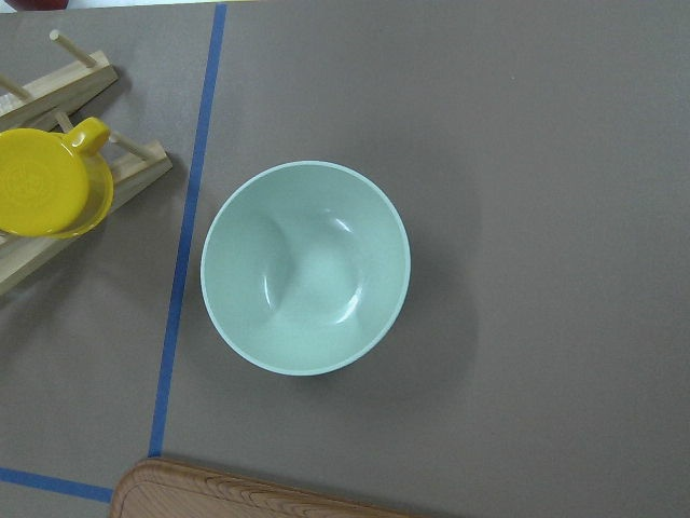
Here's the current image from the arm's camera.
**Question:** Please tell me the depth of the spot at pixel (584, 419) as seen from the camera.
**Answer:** 318 mm

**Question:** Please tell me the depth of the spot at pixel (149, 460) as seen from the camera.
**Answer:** 362 mm

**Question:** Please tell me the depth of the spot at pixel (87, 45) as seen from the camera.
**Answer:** 443 mm

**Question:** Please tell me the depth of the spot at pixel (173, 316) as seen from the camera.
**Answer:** 384 mm

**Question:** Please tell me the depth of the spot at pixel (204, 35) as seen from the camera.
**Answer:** 421 mm

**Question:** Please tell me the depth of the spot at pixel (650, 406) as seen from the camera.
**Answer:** 312 mm

